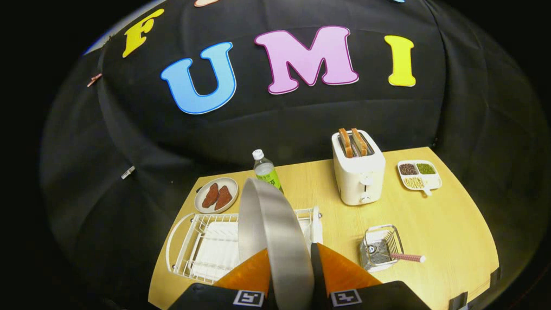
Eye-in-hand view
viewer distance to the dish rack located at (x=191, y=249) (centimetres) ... 45.8
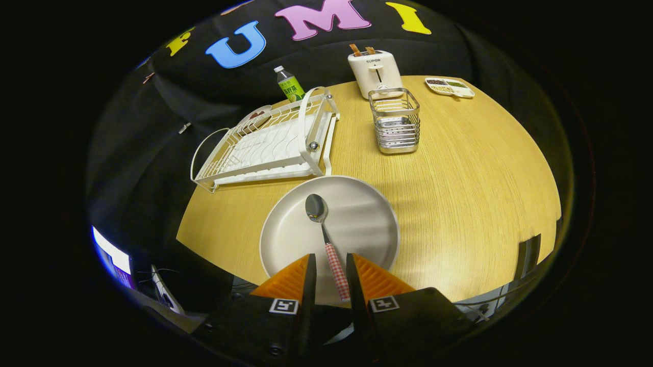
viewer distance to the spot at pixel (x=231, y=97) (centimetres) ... 68.5
